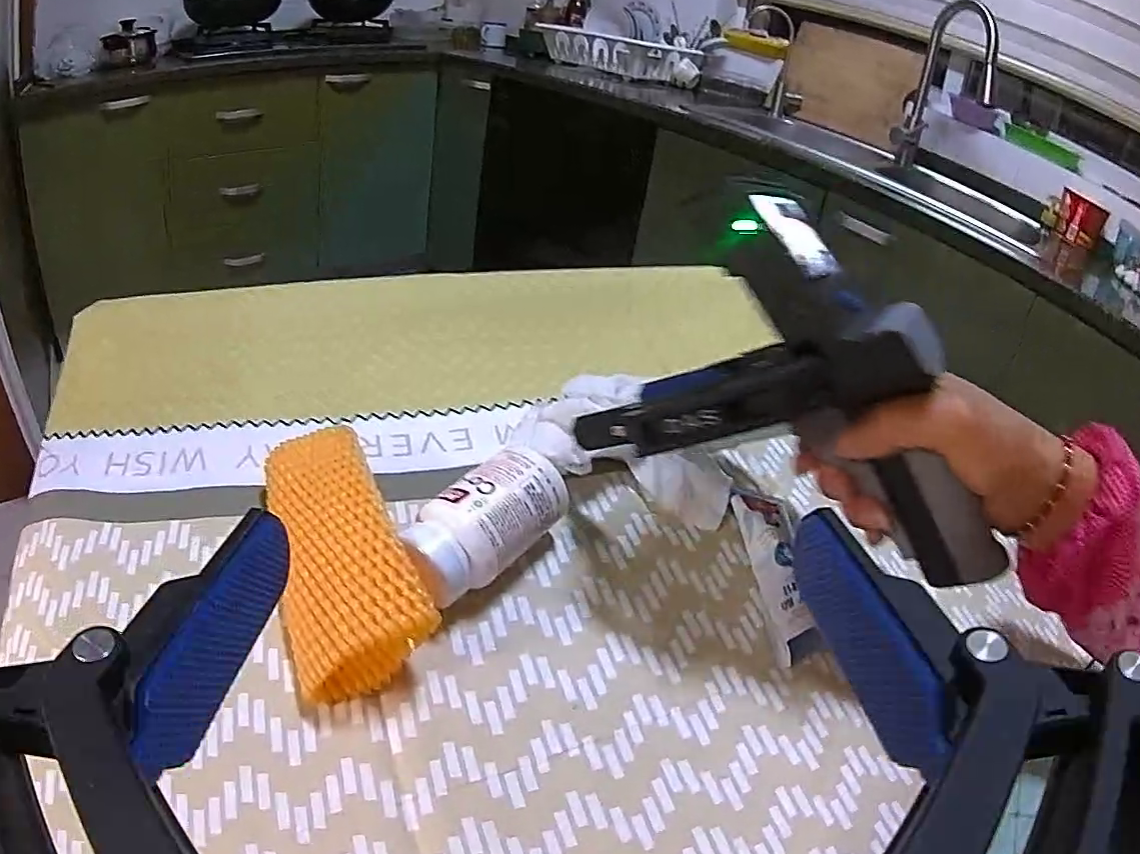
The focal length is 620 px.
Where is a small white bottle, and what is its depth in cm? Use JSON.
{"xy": [491, 514], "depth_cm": 26.0}
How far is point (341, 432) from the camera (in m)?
0.30
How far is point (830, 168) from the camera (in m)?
0.93
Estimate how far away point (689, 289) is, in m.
0.54
